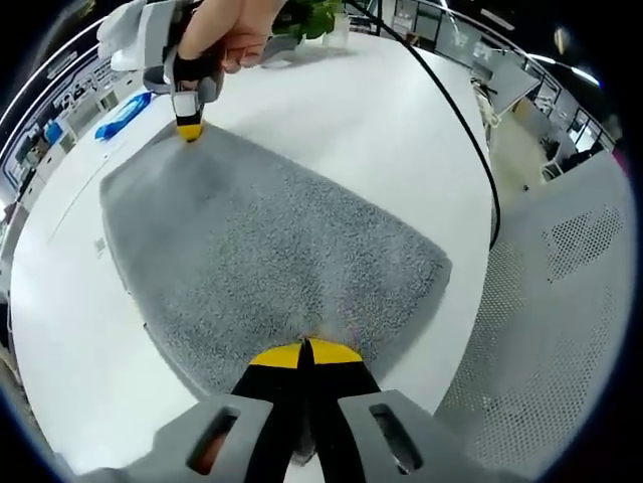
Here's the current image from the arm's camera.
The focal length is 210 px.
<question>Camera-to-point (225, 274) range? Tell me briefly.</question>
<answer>It's about 129 millimetres away.</answer>
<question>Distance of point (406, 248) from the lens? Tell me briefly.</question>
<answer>Depth: 133 millimetres.</answer>
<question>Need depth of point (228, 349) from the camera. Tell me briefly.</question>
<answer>About 107 millimetres from the camera.</answer>
